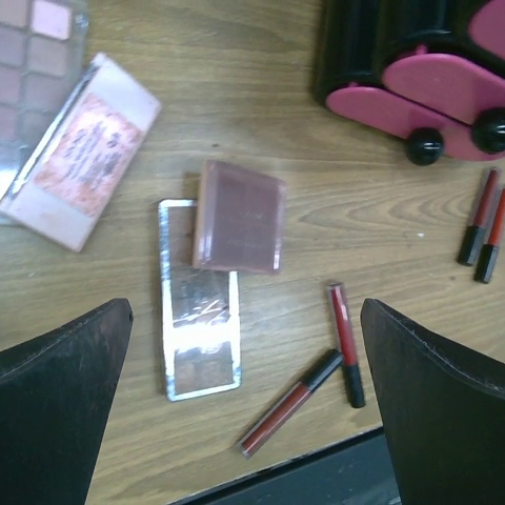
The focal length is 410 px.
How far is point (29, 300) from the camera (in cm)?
23.4
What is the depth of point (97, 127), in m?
0.228
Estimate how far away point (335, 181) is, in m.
0.327
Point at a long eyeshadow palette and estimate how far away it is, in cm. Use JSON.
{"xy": [29, 41], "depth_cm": 22.5}
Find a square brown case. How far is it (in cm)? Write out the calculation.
Location: (242, 200)
Endpoints: (235, 270), (245, 169)
Size in pixels = √((245 - 235)² + (270 - 169)²) = 101 px
Actual size ≈ 6.6 cm
Depth = focal length · actual size / size in pixels = 410 · 6.6 / 101 = 26.8 cm
